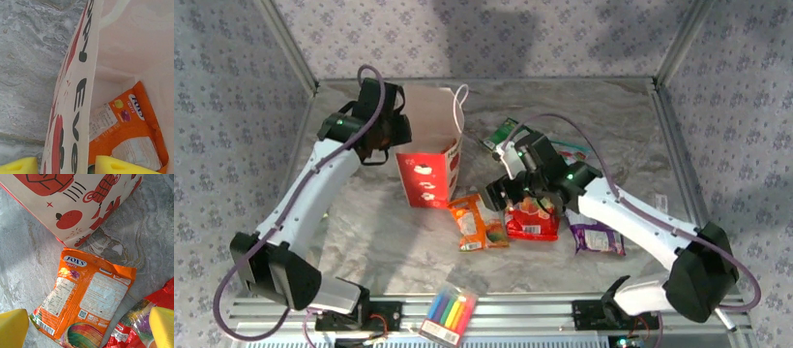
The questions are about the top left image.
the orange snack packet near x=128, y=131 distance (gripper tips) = 186 millimeters
